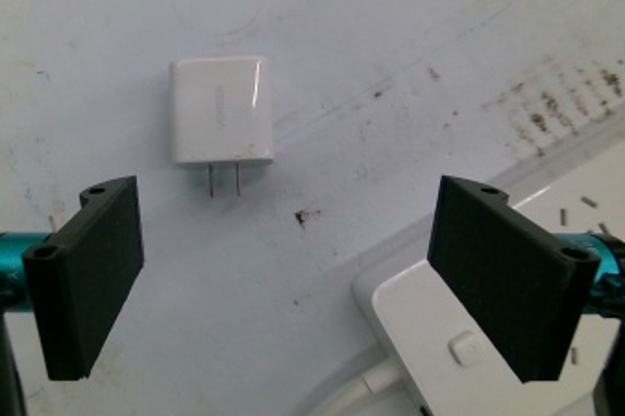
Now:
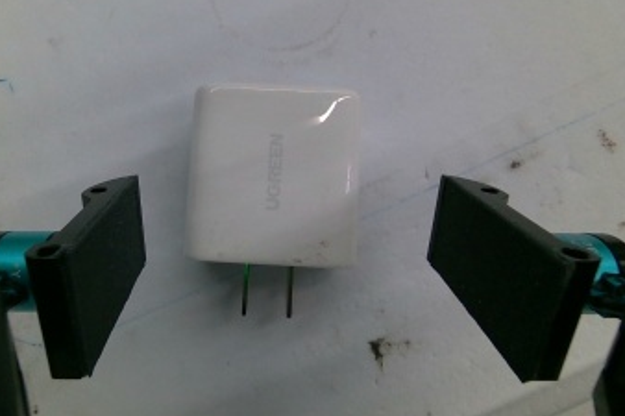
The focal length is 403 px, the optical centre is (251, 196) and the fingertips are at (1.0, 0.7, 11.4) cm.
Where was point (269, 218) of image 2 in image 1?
[219, 134]
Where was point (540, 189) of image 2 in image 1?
[394, 108]
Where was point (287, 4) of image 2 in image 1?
[224, 4]
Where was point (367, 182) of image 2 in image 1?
[284, 114]
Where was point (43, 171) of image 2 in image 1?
[77, 128]
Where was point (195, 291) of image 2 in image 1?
[182, 194]
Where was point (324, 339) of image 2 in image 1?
[266, 215]
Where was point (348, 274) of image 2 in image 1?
[277, 172]
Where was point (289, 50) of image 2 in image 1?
[227, 35]
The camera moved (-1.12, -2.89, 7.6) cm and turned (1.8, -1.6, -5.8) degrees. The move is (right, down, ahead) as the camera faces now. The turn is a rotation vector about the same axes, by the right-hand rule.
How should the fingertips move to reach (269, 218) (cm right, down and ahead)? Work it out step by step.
Match in image 1: (219, 134)
Lens distortion: small
Without the rotation = (219, 134) rotated by (-1.8, 1.6, 5.8) degrees = (236, 145)
Parallax in y = 145 - 218 = -73 px
Pixels from centre = 145 - 196 = -51 px
Depth = (focal length * move down - pixels from centre * move ahead) / parallax = (403 * (-2.89) - (-51) * 7.6) / (-73) = (-1164.67 - (-387.6)) / (-73) = -777.07 / (-73) = 10.6 cm
Right of the camera = (x - centre x) * depth / focal length = (269 - 251) * 10.6 / 403 = 0.5 cm
Down from the camera = (y - centre y) * depth / focal length = (218 - 196) * 10.6 / 403 = 0.6 cm
Offset = (right, down, depth) - fingertips = (0.5, 0.6, 10.6) - (1.0, 0.7, 11.4) = (-0.5, -0.1, -0.8) cm
Between the fingers? yes
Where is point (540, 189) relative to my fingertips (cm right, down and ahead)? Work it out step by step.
Match in image 1: (394, 108)
Lens distortion: small
Without the rotation = (394, 108) rotated by (-1.8, 1.6, 5.8) degrees = (414, 136)
Parallax in x = 414 - 540 = -126 px
Pixels from centre = 414 - 251 = 163 px
Depth = (focal length * move right - pixels from centre * move ahead) / parallax = (403 * (-1.12) - 163 * 7.6) / (-126) = (-451.36 - 1238.8) / (-126) = -1690.16 / (-126) = 13.4 cm
Right of the camera = (x - centre x) * depth / focal length = (540 - 251) * 13.4 / 403 = 9.6 cm
Down from the camera = (y - centre y) * depth / focal length = (189 - 196) * 13.4 / 403 = -0.2 cm
Offset = (right, down, depth) - fingertips = (9.6, -0.2, 13.4) - (1.0, 0.7, 11.4) = (8.6, -0.9, 2.0) cm
Between the fingers? no
